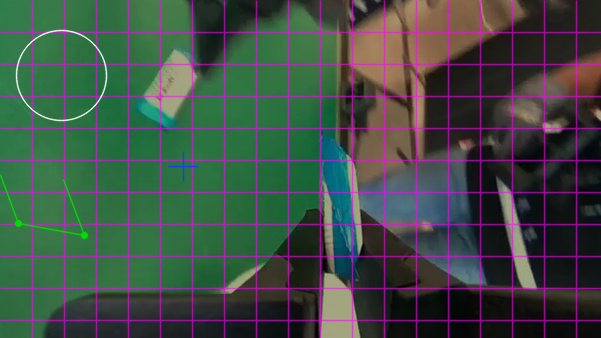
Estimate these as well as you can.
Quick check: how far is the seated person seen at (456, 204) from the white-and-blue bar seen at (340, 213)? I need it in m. 0.761 meters.
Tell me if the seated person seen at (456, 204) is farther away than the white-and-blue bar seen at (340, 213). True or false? True.
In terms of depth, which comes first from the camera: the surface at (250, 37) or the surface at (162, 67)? The surface at (162, 67).
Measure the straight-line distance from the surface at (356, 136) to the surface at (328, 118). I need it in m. 0.052 meters.
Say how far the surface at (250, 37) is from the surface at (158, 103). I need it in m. 0.164 meters.
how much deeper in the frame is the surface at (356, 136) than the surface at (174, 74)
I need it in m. 0.147 meters.
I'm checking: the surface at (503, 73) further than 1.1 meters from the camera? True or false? True.
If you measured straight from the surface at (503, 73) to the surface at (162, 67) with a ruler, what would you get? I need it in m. 2.018 meters.
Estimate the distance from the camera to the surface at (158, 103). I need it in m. 0.335 meters.
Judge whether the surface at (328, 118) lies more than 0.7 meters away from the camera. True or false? False.
